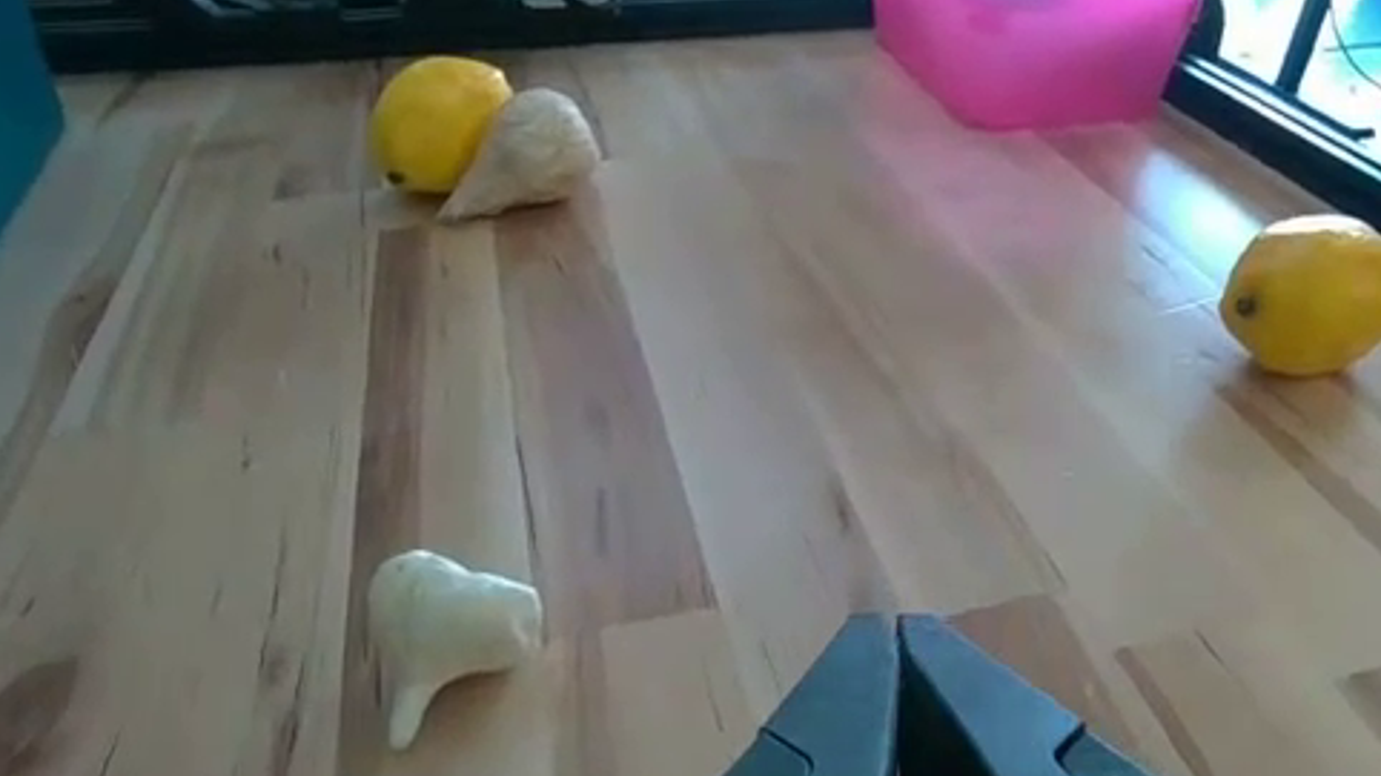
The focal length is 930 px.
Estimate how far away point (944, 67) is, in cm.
47.8
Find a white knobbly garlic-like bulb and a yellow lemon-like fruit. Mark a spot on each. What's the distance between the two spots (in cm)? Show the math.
White knobbly garlic-like bulb: at (454, 619), depth ≈ 19.5 cm
Yellow lemon-like fruit: at (1322, 282), depth ≈ 28.6 cm
Gap in the image plane ≈ 25.0 cm
Depth gap = 28.6 - 19.5 = 9.1 cm
Straight-line distance = sqrt(gap in the image plane^2 + depth gap^2) = sqrt(25.0^2 + 9.1^2) = 26.6 cm
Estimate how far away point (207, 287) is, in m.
0.333
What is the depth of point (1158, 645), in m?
0.226
